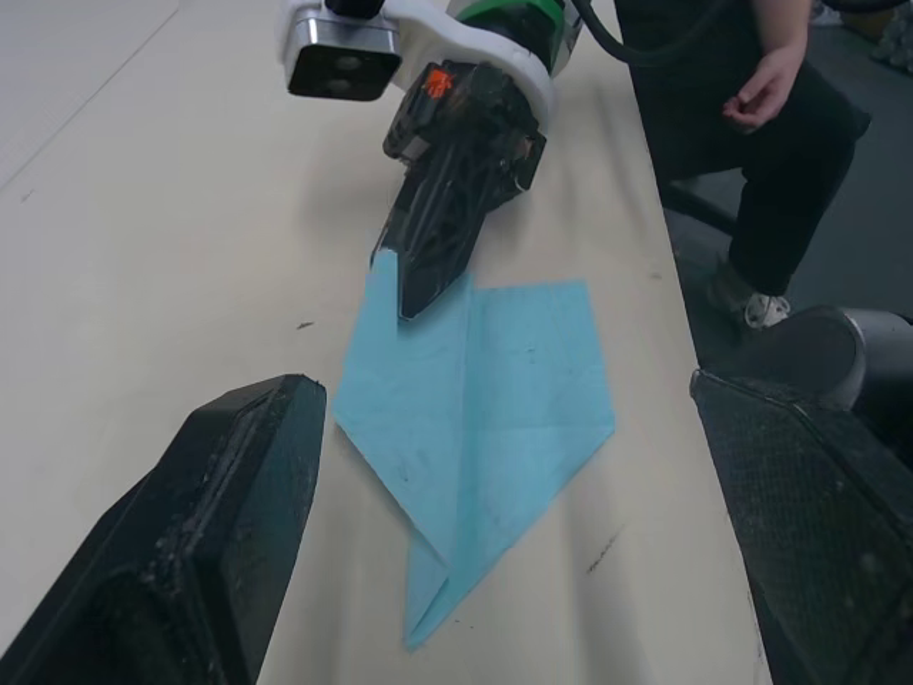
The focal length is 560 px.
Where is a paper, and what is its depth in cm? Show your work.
Pixel: (474, 406)
Endpoints: (365, 457), (607, 397)
Span in pixels = √((607 − 365)² + (457 − 397)²) = 249 px
Real span ≈ 9.2 cm
Distance from the camera = focal length × real span ÷ span in pixels = 560 × 9.2 ÷ 249 = 20.7 cm
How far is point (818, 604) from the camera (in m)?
0.068
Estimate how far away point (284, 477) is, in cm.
7.7
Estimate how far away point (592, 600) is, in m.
0.169
